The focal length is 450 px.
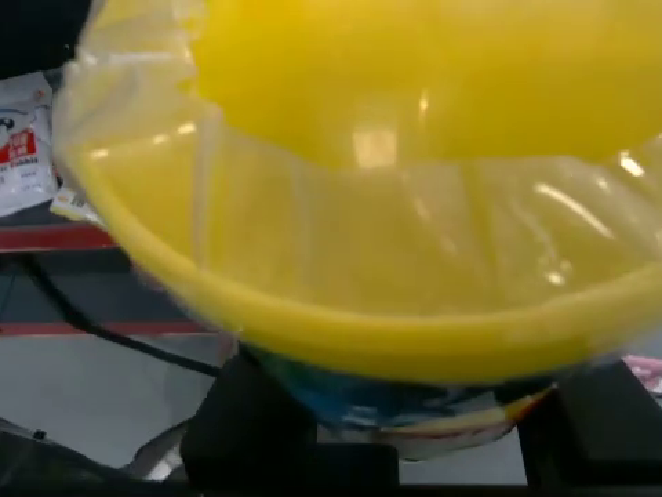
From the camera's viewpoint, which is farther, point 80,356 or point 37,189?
point 80,356

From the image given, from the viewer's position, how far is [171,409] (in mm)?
1034

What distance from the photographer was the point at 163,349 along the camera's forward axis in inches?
42.91

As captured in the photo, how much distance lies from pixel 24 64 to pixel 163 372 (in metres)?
0.66

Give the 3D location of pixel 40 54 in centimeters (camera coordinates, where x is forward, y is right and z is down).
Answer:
(79.2, -47.7, -32.1)

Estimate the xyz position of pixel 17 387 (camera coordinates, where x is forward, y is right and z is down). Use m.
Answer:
(1.145, -0.742, 0.331)

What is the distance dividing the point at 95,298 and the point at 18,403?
0.31 metres

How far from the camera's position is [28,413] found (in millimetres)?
1120

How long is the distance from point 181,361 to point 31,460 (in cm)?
61.6

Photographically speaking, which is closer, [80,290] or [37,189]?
[37,189]

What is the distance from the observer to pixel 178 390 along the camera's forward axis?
41.09 inches

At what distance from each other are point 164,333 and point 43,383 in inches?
12.64

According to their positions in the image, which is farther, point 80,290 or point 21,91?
point 80,290

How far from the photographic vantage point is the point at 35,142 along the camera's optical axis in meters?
0.72

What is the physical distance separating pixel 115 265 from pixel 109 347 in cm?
19.3

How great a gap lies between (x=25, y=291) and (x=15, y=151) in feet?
1.90

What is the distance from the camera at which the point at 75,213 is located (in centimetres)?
67.4

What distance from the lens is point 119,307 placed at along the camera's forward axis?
1092mm

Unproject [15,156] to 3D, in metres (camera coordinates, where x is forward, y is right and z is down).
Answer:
(0.724, -0.471, -0.138)

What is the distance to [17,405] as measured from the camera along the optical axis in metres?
1.13

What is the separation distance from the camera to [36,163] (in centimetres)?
71.8
